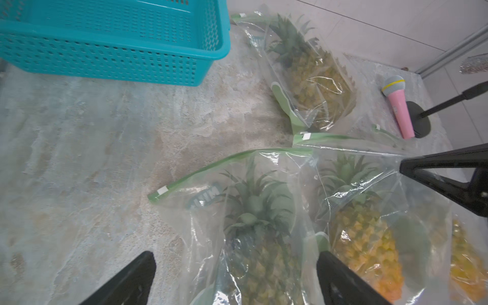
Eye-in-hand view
**If the gripper shifted slightly left, as seen from its camera, would its distance to the green zip strip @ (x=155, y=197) become larger or smaller?**
smaller

**Is the claim 'the basket @ (x=105, y=49) is not on the left side of the photo' correct?**
no

